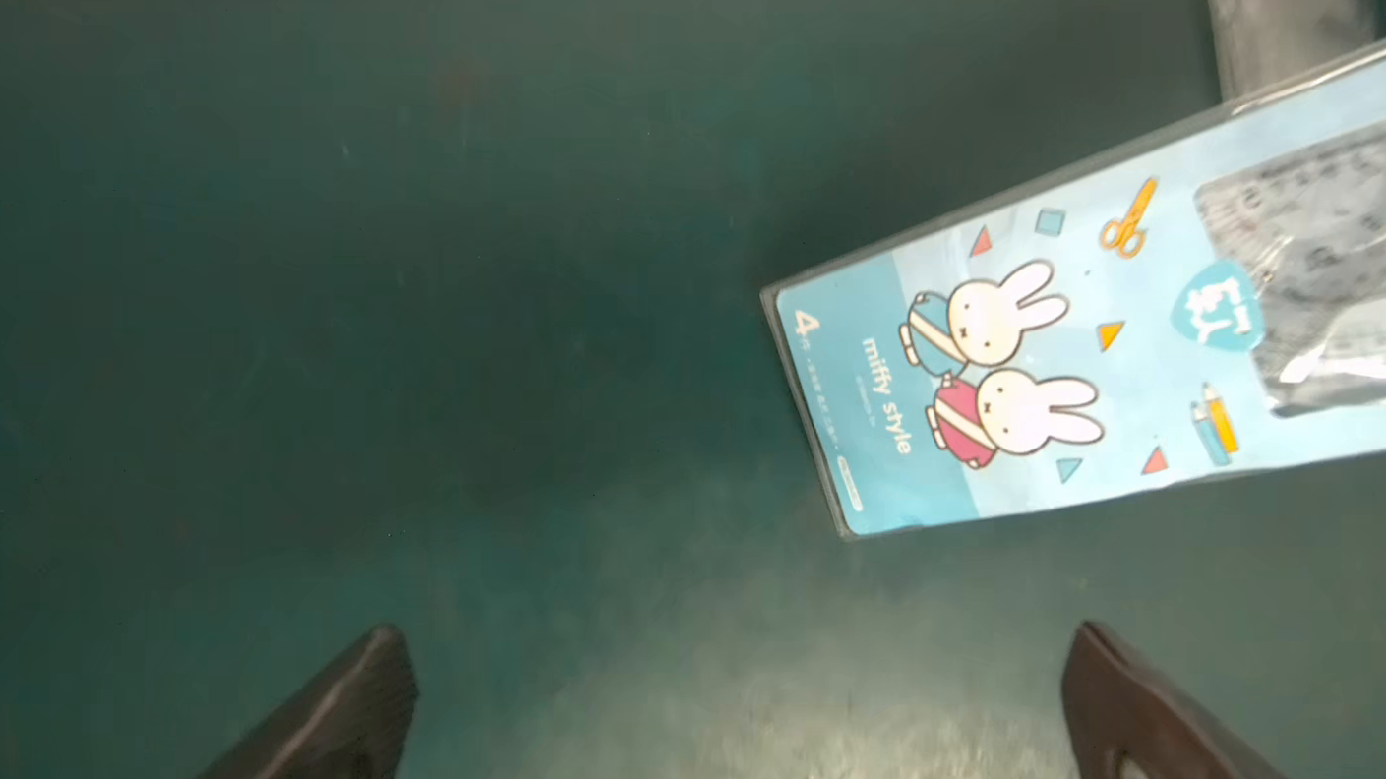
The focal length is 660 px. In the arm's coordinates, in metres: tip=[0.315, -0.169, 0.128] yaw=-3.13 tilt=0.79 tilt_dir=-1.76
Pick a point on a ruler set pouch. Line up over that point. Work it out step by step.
Ruler set pouch: pixel (1382, 259)
Going straight down, the gripper lands at: (659, 589)
Offset right in the image ≈ 0.140 m
Offset up in the image ≈ 0.068 m
Image right, in the arm's axes = (cos(yaw), sin(yaw)) = (cos(-3.13), sin(-3.13)) = (-1.000, -0.012)
Image up, in the arm's axes = (-sin(yaw), cos(yaw)) = (0.012, -1.000)
Move = offset right × image right + offset up × image up = 0.140 × (-1.000, -0.012) + 0.068 × (0.012, -1.000) = (-0.139, -0.070) m
New position = tip + move = (0.315, -0.169) + (-0.139, -0.070) = (0.176, -0.239) m
Distance to move = √((-0.139)² + (-0.070)²) = 0.156 m
Lined up before the move (within 0.02 m)? 0.156 ≥ 0.02, so no
